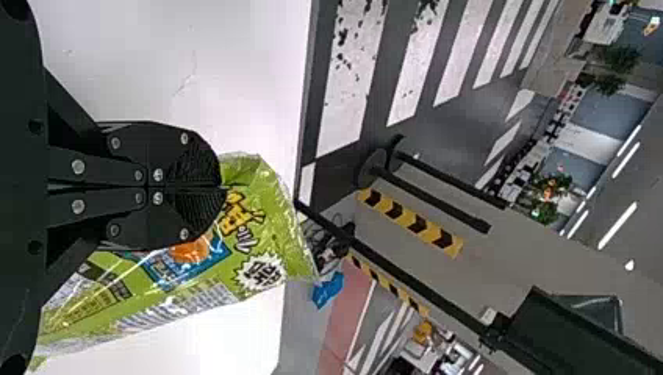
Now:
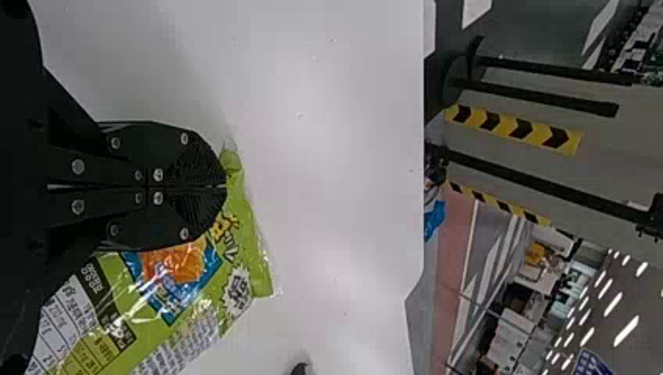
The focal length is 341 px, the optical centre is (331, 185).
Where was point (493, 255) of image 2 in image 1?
[384, 329]
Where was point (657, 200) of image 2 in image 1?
[497, 318]
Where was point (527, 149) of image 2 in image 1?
[420, 243]
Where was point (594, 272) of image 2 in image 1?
[471, 355]
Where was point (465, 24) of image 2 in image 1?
[389, 123]
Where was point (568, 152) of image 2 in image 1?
[449, 255]
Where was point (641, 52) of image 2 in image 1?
[527, 174]
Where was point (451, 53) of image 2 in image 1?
[373, 144]
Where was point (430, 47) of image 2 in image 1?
[356, 136]
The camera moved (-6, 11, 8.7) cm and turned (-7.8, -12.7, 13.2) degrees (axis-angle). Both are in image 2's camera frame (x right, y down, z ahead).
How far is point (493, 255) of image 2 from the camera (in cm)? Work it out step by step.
In image 1: (384, 329)
Lens distortion: small
With the camera's turn undone = (384, 329) rotated by (7.8, 12.7, -13.2) degrees = (489, 260)
Parallax in y = 260 - 255 = 5 px, too small to triangulate
Depth ~ 608.5 cm
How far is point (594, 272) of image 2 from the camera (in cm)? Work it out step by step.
In image 1: (471, 355)
Lens distortion: small
With the camera's turn undone = (471, 355) rotated by (7.8, 12.7, -13.2) degrees = (593, 272)
Parallax in x = 593 - 594 = -1 px, too small to triangulate
Depth ~ 1085.3 cm
